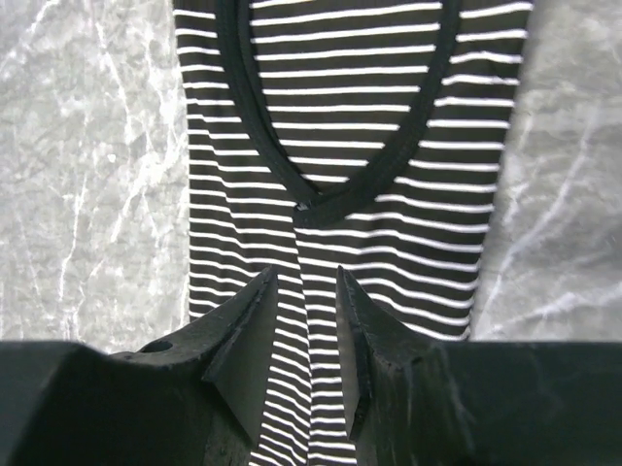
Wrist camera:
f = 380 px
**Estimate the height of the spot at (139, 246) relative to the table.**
0.0 cm

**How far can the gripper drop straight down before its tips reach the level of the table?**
7.5 cm

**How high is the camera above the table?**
20.3 cm

